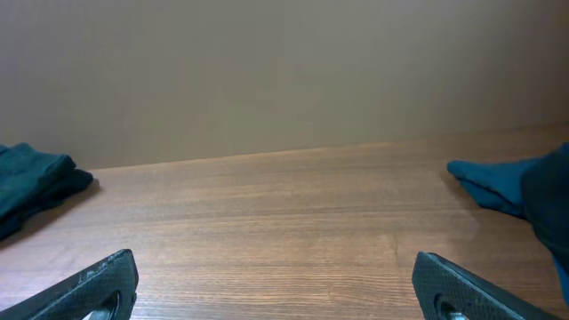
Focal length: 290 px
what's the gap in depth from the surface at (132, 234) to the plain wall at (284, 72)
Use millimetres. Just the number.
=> 110
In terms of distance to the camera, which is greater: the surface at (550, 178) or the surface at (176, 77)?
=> surface at (176, 77)
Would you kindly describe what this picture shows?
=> The picture shows a wooden surface before a plain pale wall, with dark cloth at the left and right edges and the two dark tips of a gripper in the lower corners.
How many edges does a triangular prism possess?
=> Nine edges
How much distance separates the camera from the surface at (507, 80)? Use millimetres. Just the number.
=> 519
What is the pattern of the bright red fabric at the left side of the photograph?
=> The fabric at the left side is not bright red but a dark blue-green, and no pattern is apparent on it.
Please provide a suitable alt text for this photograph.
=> Dark blue-green fabric rests at either side of a bare wooden surface in front of a plain wall.
